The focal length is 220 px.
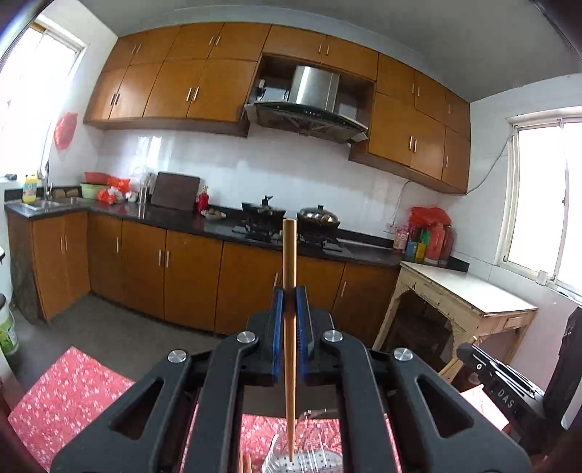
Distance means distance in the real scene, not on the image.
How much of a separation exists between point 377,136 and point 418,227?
0.920 metres

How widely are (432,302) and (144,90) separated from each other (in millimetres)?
2402

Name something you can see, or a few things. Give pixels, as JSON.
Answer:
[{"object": "wooden chopstick", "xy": [289, 255]}]

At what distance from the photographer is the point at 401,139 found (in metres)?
1.428

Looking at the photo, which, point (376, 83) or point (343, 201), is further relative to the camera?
point (343, 201)

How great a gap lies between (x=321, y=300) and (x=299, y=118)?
47.54 inches

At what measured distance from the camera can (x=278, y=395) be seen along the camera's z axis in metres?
1.005

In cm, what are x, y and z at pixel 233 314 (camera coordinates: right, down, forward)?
(-36.8, 50.2, 136.0)

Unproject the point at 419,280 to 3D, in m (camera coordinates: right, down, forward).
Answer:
(0.738, 0.251, 1.114)

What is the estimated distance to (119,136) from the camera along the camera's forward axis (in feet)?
5.158

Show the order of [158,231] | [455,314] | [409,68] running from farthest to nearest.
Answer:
1. [409,68]
2. [158,231]
3. [455,314]

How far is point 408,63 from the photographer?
1.322 metres

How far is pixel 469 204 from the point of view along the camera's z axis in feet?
4.980

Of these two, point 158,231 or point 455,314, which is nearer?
point 455,314

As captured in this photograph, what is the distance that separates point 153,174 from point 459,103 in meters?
2.925

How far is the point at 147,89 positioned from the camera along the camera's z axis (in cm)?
119.9

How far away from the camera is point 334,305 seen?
1402 mm

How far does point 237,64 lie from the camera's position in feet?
4.060
